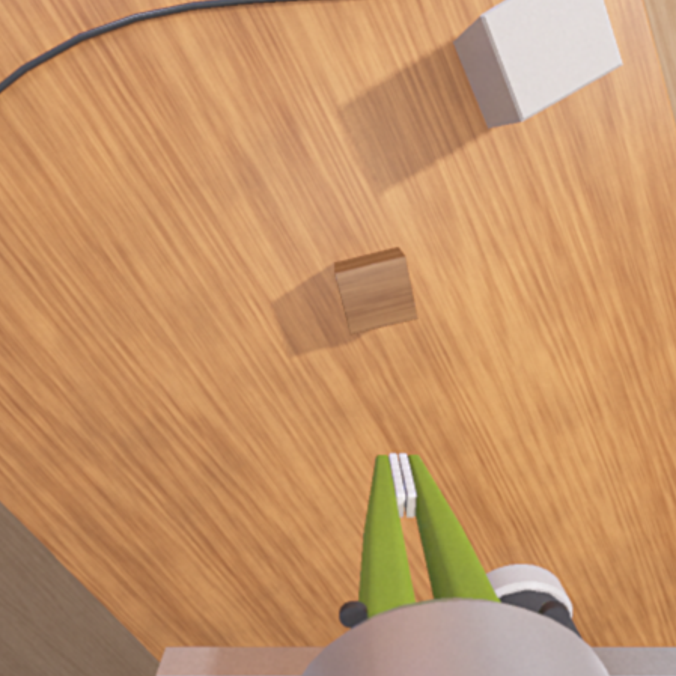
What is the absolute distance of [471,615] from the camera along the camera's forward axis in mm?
70

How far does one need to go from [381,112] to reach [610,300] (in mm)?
205

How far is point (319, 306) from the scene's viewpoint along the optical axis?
12.30 inches

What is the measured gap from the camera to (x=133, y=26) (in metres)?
0.247

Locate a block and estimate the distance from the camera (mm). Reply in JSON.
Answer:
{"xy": [375, 289], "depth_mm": 275}

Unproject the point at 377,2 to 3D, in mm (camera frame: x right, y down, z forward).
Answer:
(22, -190, 244)

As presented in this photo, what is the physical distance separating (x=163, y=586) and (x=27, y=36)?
0.425m

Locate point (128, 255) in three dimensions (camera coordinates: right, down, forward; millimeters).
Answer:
(-140, -56, 296)

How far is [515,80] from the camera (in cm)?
21.4

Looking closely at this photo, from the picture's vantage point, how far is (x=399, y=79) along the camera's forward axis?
0.850 ft

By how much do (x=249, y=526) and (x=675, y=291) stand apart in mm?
372

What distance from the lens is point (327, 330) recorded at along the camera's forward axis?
12.57 inches

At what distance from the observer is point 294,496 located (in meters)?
0.374

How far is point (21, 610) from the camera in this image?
1408mm
